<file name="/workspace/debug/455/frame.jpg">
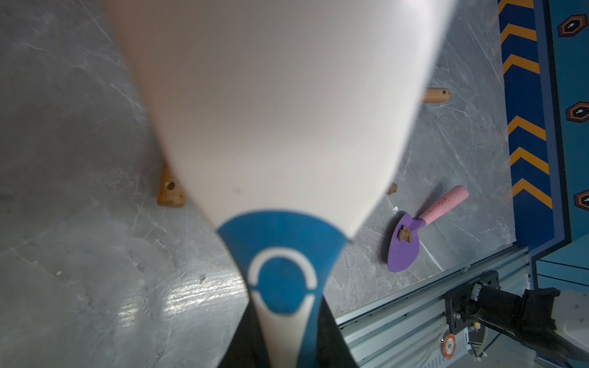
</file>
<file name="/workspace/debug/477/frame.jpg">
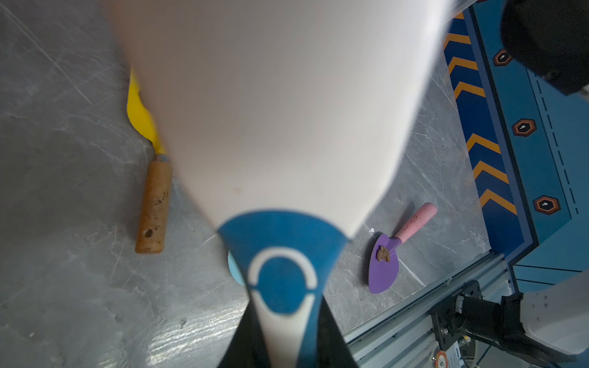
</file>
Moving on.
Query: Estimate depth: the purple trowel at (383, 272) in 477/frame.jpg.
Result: About 0.352 metres.
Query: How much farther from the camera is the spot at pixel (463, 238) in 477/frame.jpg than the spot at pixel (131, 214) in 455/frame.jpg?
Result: 0.352 metres.
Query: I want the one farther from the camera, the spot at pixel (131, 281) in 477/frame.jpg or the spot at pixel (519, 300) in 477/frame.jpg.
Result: The spot at pixel (519, 300) in 477/frame.jpg.
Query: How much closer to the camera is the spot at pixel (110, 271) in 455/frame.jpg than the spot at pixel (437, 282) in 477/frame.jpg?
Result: 0.272 metres.
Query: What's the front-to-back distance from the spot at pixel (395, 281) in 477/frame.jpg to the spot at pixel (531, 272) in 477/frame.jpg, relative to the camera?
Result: About 0.216 metres.
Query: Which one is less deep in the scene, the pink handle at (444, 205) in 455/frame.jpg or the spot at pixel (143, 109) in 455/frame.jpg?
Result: The spot at pixel (143, 109) in 455/frame.jpg.
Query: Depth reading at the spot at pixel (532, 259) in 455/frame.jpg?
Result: About 0.602 metres.
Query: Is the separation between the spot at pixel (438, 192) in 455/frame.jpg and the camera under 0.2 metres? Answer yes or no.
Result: No.
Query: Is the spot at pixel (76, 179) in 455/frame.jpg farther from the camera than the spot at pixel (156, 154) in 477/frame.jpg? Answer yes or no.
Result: No.
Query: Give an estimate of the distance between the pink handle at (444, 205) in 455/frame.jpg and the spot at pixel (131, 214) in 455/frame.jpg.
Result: About 0.444 metres.
